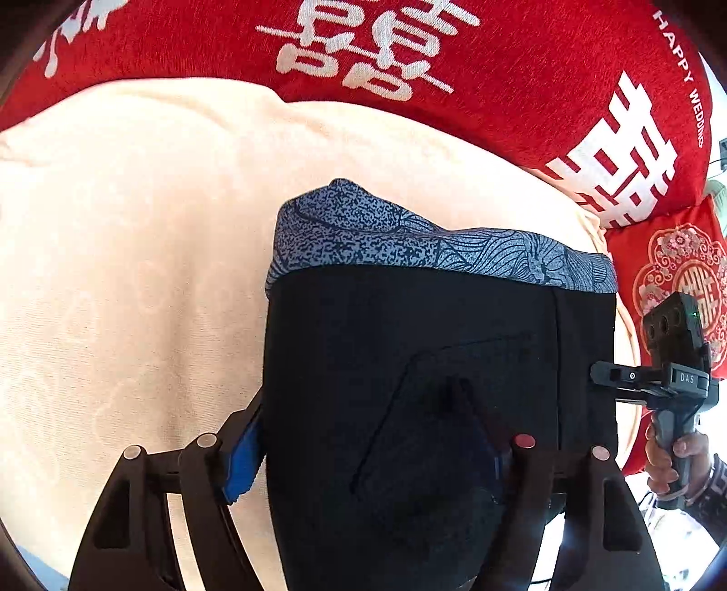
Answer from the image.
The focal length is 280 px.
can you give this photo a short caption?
a gripper reaches over a folded dark garment on a cream surface, with red cushions around it.
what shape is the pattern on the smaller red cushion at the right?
it's a round, circular design.
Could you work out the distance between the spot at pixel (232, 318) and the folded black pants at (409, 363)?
Approximately 4.2 inches
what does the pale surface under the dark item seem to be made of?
it looks like a soft, fuzzy fabric.
